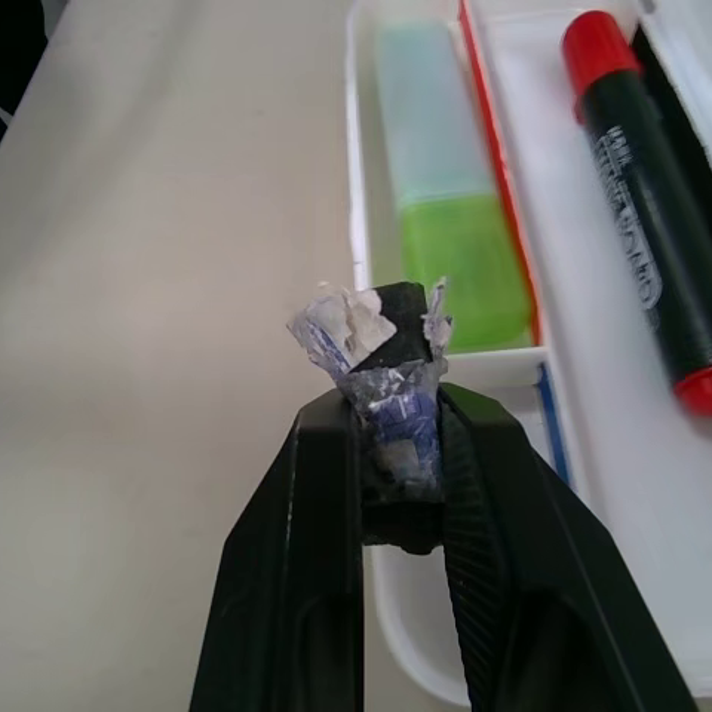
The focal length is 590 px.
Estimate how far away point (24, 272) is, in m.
0.181
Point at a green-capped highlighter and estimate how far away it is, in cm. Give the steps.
Position in the image: (453, 229)
Endpoints: (394, 204), (491, 175)
Size in pixels = √((491 − 394)² + (204 − 175)²) = 101 px
True size ≈ 2.7 cm
Distance from the camera = focal length × true size ÷ size in pixels = 590 × 2.7 ÷ 101 = 15.8 cm
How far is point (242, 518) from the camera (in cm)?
6.9
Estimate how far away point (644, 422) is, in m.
0.134
